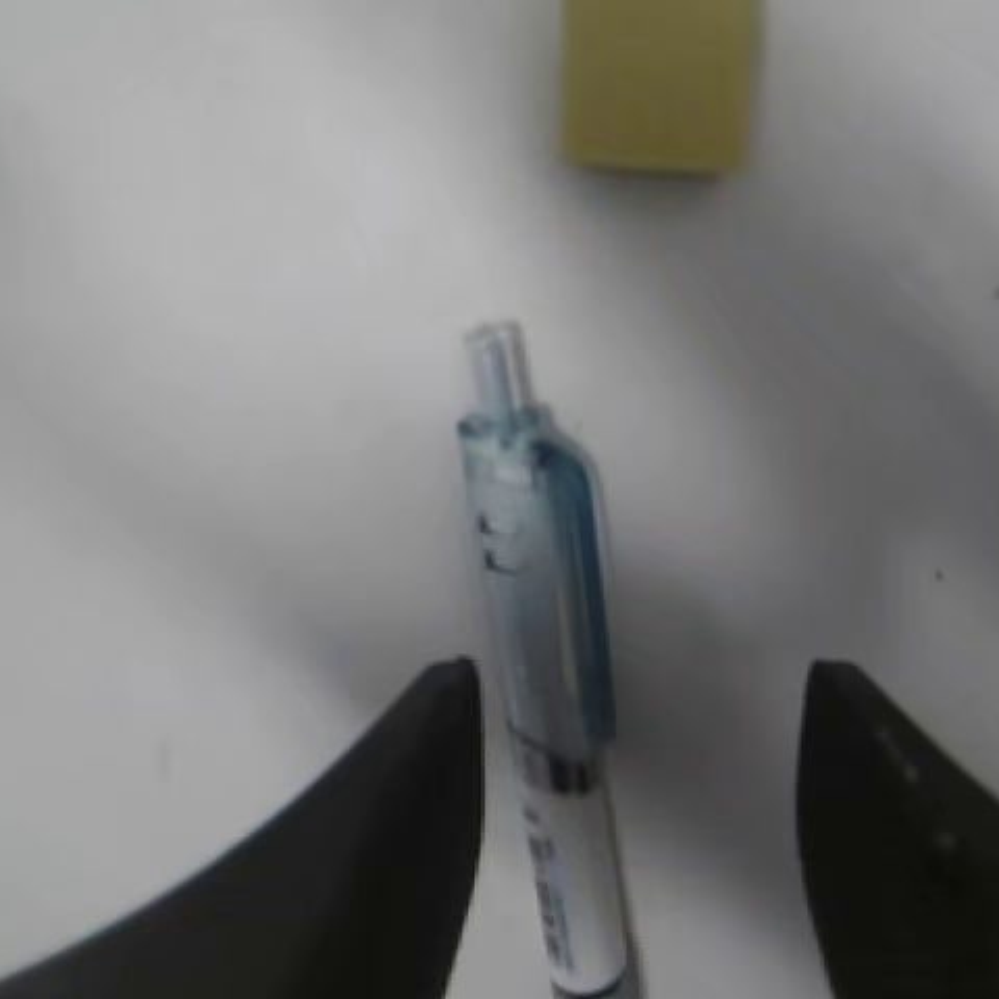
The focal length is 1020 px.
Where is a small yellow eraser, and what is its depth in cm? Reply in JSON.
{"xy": [660, 71], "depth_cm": 11.8}
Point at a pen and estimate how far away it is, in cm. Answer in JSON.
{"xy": [529, 479], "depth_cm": 13.7}
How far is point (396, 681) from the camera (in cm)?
15.1
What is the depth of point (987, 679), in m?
0.152
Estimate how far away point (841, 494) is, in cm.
14.4
